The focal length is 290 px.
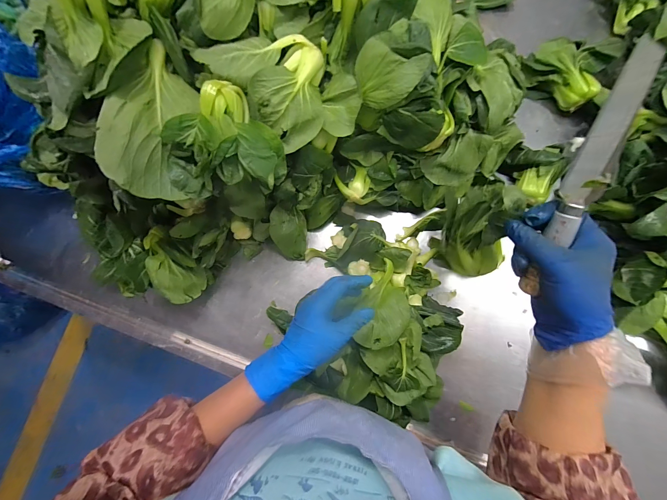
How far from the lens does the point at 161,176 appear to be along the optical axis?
0.339 meters

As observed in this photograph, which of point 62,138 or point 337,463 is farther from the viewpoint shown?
point 62,138

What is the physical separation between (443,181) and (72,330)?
5.655ft

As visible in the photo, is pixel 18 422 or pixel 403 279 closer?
pixel 403 279

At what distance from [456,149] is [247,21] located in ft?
1.005

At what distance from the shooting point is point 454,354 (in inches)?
18.33

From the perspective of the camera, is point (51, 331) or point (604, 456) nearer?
point (604, 456)

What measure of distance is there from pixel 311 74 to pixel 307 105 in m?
0.038

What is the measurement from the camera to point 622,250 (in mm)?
421

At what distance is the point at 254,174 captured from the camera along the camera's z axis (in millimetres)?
329

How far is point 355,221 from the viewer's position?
49.2 centimetres

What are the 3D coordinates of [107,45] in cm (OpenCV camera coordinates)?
(-27.2, -24.7, 34.9)

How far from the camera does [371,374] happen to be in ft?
1.370

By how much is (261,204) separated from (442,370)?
0.385 meters

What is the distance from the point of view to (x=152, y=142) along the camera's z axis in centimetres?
33.0

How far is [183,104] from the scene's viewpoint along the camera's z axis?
354mm

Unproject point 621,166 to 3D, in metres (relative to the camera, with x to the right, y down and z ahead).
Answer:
(0.412, -0.119, 0.413)

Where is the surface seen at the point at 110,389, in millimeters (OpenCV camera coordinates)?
(-1073, 671, 1393)

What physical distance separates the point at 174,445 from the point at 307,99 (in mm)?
386

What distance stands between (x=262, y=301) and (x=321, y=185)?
0.725 feet

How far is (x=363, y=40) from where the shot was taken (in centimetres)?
35.3

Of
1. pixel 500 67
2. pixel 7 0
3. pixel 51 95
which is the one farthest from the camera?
pixel 7 0

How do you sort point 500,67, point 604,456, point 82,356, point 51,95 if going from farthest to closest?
point 82,356 > point 500,67 > point 51,95 > point 604,456
